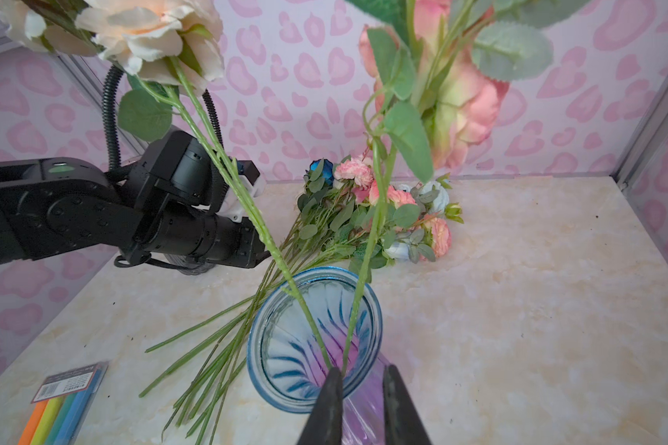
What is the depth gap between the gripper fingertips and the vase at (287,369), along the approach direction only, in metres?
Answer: 0.073 metres
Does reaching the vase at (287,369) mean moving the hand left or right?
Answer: left
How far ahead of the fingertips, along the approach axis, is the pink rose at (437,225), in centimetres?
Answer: 32.5 centimetres
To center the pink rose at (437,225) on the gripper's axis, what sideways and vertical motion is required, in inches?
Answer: 5.1 inches to the right / 3.8 inches down
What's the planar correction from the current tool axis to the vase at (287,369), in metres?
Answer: 0.055 metres to the left / 0.089 metres down
